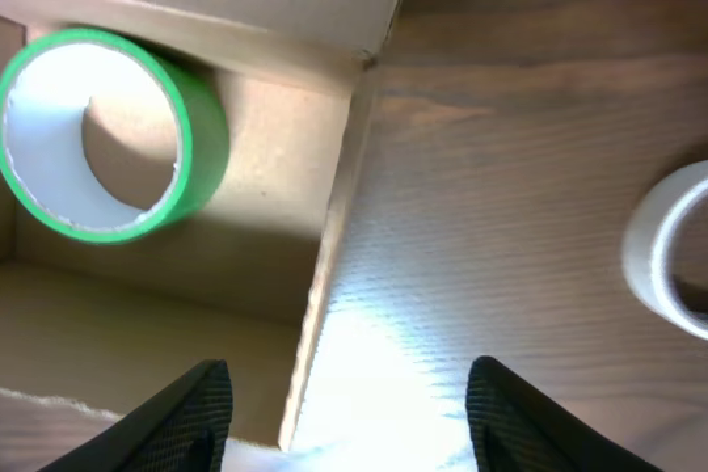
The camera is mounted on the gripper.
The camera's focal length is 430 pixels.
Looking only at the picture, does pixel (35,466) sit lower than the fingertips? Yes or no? Yes
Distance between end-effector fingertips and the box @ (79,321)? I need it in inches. 6.7 inches
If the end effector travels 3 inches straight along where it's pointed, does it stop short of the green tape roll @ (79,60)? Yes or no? Yes
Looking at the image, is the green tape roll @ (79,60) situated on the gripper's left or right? Left
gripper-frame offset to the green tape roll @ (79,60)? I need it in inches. 4.9 inches left, 2.5 inches up, 5.4 inches forward
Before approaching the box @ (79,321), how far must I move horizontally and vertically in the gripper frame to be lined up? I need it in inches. 5.1 inches left, 2.1 inches down
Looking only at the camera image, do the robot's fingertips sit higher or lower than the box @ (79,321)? Lower
